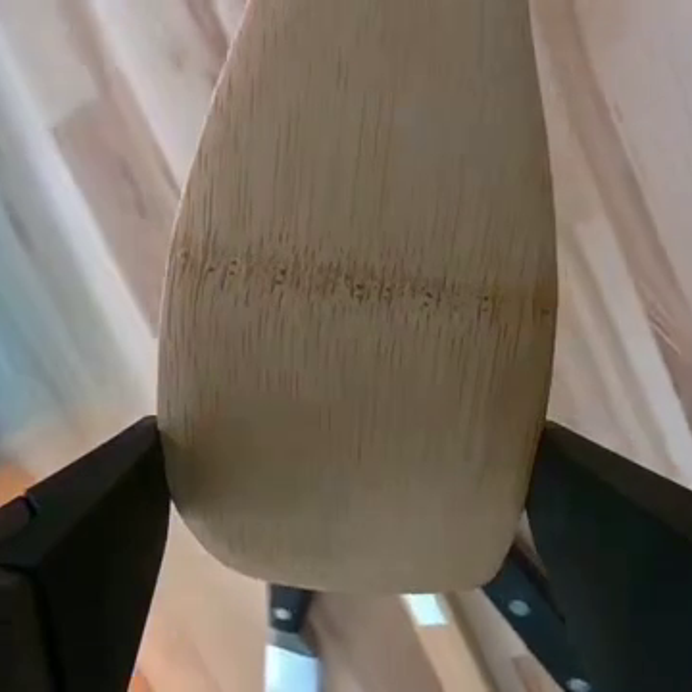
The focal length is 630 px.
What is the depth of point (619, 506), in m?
0.077
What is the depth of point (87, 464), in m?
0.087
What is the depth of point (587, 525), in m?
0.085
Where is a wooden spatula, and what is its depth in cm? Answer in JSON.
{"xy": [362, 289], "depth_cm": 9.0}
